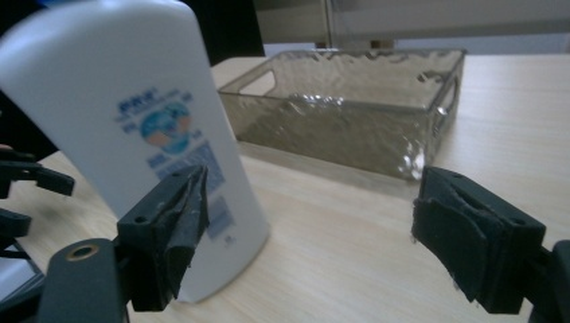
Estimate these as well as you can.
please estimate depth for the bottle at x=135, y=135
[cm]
From the look of it, the bottle at x=135, y=135 is 15.4 centimetres from the camera.
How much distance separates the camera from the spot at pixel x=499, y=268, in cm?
From where the picture was taken, the spot at pixel x=499, y=268 is about 6.6 centimetres away.
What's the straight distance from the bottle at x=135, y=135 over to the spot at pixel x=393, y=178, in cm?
The distance of the bottle at x=135, y=135 from the spot at pixel x=393, y=178 is about 23.6 centimetres.
